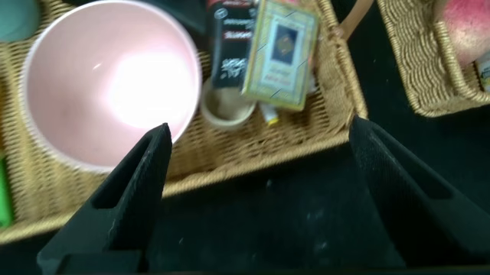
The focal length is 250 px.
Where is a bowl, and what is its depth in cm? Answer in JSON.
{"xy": [111, 80], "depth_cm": 27.0}
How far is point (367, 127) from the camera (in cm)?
10.6
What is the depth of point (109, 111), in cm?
26.9
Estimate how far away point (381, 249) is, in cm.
27.1
